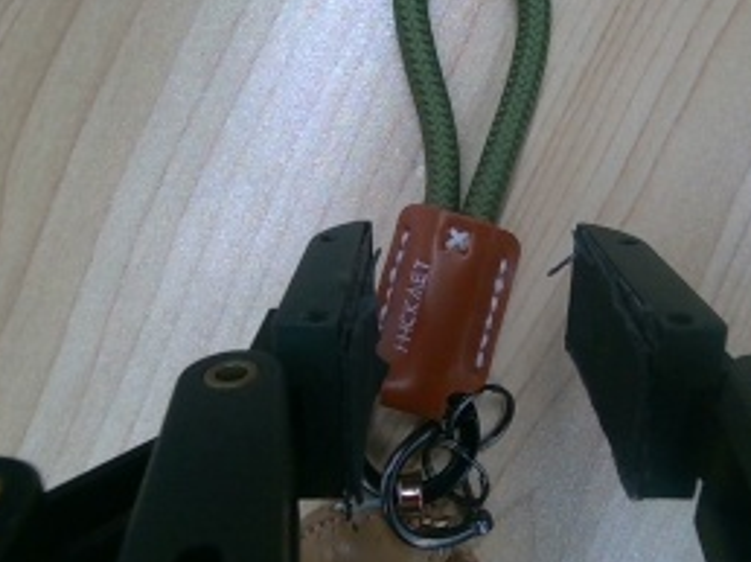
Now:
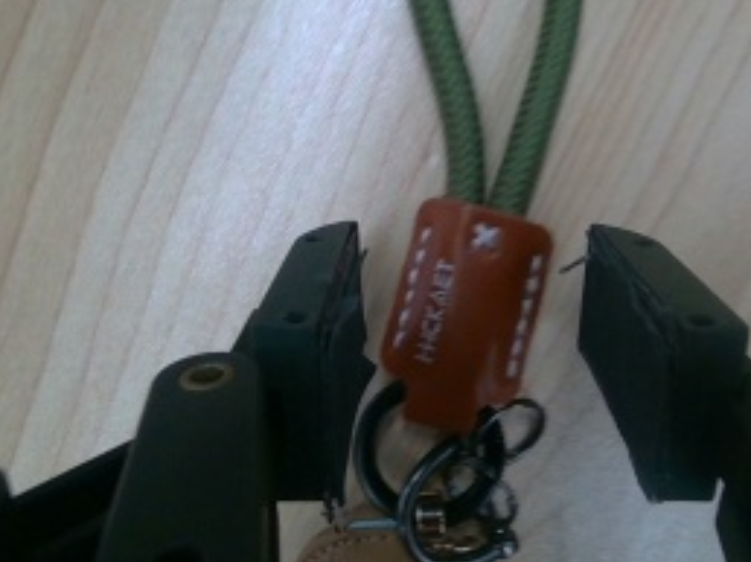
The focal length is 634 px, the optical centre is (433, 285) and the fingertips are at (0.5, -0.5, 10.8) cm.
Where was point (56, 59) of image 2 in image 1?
[86, 74]
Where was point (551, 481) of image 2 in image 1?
[523, 466]
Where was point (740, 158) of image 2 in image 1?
[692, 174]
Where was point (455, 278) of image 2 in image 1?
[430, 276]
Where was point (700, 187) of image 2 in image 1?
[656, 199]
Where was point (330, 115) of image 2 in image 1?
[328, 128]
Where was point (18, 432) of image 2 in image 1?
[31, 411]
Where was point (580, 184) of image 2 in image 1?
[550, 194]
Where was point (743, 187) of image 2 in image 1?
[695, 200]
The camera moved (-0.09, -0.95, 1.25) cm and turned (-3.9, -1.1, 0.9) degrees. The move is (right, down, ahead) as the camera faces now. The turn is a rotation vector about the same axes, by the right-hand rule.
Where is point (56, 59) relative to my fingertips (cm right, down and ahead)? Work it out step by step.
In image 1: (86, 74)
Lens distortion: small
With the camera's turn undone = (86, 74) rotated by (3.9, 1.1, -0.9) degrees = (90, 33)
Disparity in x = 90 - 56 = 34 px
Pixels from centre = 90 - 433 = -343 px
Depth = (focal length * move right - pixels from centre * move ahead) / disparity = (634 * (-0.09) - (-343) * 1.25) / 34 = (-57.06 - (-428.75)) / 34 = 371.69 / 34 = 10.9 cm
Right of the camera = (x - centre x) * depth / focal length = (56 - 433) * 10.9 / 634 = -6.5 cm
Down from the camera = (y - centre y) * depth / focal length = (59 - 285) * 10.9 / 634 = -3.9 cm
From the fingertips = (right, down, depth) - fingertips = (-6.5, -3.9, 10.9) - (0.5, -0.5, 10.8) = (-7.0, -3.4, 0.1) cm
Would closing now pinch that exact spot? no
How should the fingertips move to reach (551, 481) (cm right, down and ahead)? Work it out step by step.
In image 1: (523, 466)
Lens distortion: small
With the camera's turn undone = (523, 466) rotated by (3.9, 1.1, -0.9) degrees = (536, 419)
Disparity in y = 419 - 481 = -62 px
Pixels from centre = 419 - 285 = 134 px
Depth = (focal length * move down - pixels from centre * move ahead) / disparity = (634 * (-0.95) - 134 * 1.25) / (-62) = (-602.3 - 167.5) / (-62) = -769.8 / (-62) = 12.4 cm
Right of the camera = (x - centre x) * depth / focal length = (551 - 433) * 12.4 / 634 = 2.3 cm
Down from the camera = (y - centre y) * depth / focal length = (481 - 285) * 12.4 / 634 = 3.8 cm
From the fingertips = (right, down, depth) - fingertips = (2.3, 3.8, 12.4) - (0.5, -0.5, 10.8) = (1.8, 4.3, 1.6) cm
Would closing now pinch that exact spot? no
